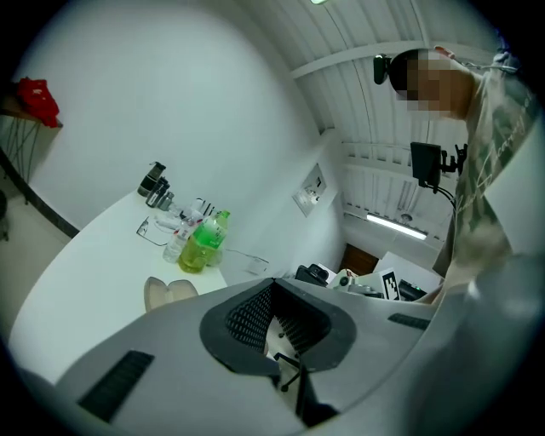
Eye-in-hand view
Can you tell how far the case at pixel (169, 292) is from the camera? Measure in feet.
0.9 ft.

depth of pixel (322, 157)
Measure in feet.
5.1 ft.

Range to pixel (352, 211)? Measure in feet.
9.8 ft.

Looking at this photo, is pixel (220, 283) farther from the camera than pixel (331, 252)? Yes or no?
No.

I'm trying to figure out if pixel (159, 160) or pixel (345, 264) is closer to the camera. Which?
Pixel (159, 160).

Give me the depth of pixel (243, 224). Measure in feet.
4.6 ft.

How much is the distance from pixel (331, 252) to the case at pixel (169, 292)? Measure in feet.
13.2 ft.

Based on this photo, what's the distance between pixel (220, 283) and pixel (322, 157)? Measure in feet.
5.7 ft.

